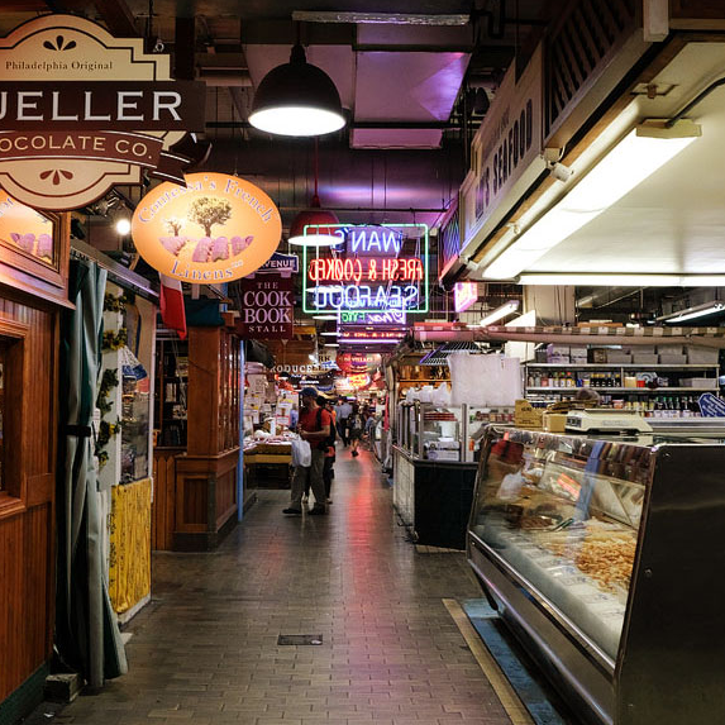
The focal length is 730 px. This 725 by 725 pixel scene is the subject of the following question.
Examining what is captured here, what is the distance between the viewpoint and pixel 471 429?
9841 mm

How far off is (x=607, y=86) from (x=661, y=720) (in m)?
2.60

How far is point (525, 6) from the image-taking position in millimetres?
6304

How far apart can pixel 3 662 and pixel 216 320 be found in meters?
6.08

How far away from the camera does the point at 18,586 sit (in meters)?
4.45

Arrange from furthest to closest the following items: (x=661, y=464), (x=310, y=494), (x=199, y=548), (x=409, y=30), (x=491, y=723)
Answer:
(x=310, y=494)
(x=199, y=548)
(x=409, y=30)
(x=491, y=723)
(x=661, y=464)

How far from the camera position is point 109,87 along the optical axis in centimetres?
323

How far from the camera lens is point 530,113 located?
3.97 m

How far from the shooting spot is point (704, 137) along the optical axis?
3.54 meters

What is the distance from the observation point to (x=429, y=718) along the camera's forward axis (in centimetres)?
454

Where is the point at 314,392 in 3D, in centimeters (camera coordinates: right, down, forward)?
(-92, 58, 1393)

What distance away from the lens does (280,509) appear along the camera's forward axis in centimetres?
1351

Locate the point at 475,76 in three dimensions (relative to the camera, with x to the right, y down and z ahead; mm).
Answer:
(1239, -3154, 8142)

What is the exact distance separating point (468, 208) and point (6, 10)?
3557mm

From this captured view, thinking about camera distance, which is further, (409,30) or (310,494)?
(310,494)

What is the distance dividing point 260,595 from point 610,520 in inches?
173

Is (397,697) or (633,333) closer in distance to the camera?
(397,697)

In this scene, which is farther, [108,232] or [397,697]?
[108,232]

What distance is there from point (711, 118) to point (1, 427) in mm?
4252

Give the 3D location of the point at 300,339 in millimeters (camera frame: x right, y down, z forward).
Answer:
(-1562, -571, 18391)

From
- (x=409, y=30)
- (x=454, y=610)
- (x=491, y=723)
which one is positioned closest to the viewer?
(x=491, y=723)

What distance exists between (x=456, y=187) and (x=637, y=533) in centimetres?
724

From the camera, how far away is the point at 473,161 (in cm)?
592
